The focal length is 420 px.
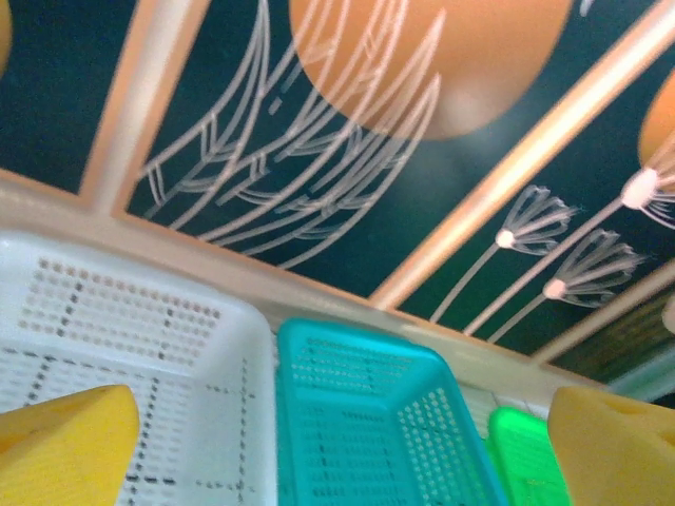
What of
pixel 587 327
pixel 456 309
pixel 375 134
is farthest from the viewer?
pixel 587 327

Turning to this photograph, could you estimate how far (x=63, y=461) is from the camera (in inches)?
2.78

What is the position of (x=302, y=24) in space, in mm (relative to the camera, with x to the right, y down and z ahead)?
(-26, -179, 321)

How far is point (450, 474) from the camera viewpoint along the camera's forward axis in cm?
49.0

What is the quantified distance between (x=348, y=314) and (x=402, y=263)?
0.106 meters

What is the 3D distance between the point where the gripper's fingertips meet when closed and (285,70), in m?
0.314

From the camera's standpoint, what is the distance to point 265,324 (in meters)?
0.429

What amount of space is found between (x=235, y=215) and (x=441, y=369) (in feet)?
1.096

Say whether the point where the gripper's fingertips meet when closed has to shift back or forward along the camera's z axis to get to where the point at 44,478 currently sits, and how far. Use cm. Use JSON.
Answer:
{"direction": "back", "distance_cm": 2.7}

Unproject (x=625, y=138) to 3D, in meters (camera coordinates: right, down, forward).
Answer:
(0.302, -0.122, 0.430)

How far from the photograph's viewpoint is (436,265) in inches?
20.61

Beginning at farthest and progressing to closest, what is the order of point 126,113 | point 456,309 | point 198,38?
1. point 456,309
2. point 126,113
3. point 198,38

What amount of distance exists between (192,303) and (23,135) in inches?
7.96

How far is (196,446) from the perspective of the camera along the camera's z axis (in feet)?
1.319

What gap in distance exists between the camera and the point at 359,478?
19.18 inches

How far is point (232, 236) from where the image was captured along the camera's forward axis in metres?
0.452

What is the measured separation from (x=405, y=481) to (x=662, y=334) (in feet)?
1.765

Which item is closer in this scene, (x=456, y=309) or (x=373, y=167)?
(x=373, y=167)

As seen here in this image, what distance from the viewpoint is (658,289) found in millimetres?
622

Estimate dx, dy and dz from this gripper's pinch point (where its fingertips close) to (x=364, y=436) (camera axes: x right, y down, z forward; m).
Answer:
(0.036, 0.198, 0.439)

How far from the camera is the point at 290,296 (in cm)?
52.0

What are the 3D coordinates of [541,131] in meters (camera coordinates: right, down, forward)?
(0.205, -0.123, 0.411)

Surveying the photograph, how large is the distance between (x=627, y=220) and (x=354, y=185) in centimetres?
35.4

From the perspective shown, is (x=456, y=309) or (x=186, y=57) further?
(x=456, y=309)

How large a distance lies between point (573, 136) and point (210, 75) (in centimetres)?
35.4

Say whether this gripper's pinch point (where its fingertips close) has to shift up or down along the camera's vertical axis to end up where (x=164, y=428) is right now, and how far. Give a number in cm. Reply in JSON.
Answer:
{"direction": "down", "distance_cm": 13.2}

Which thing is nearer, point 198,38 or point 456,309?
point 198,38
